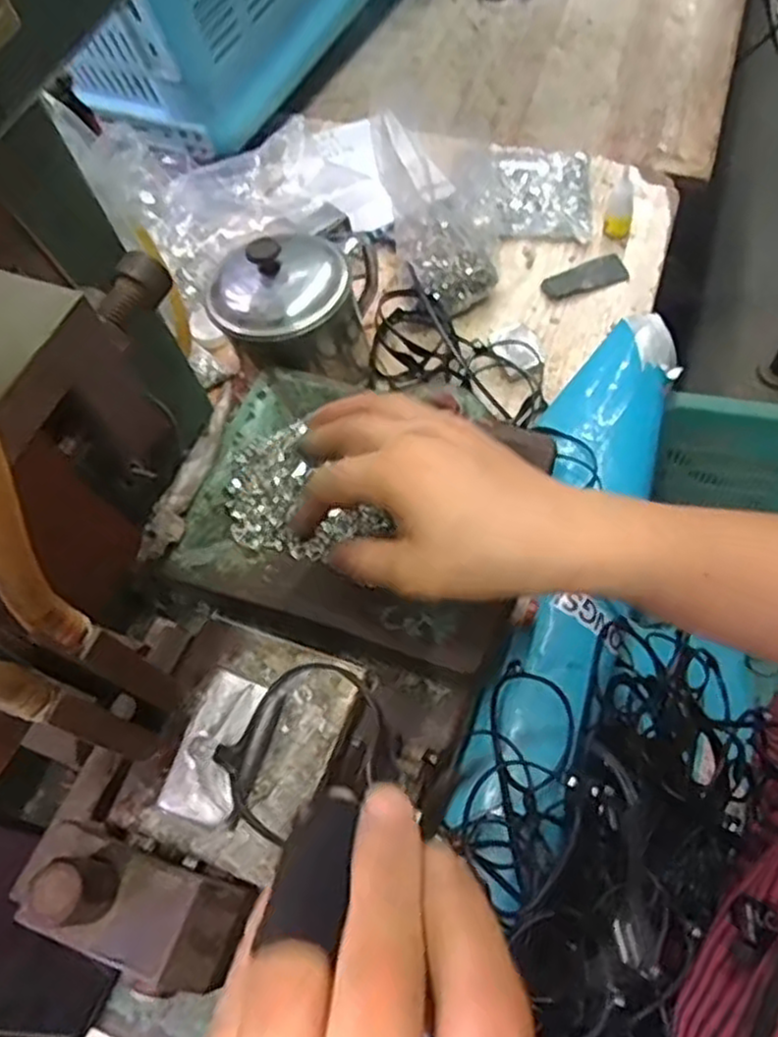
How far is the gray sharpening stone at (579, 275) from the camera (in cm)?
67.5
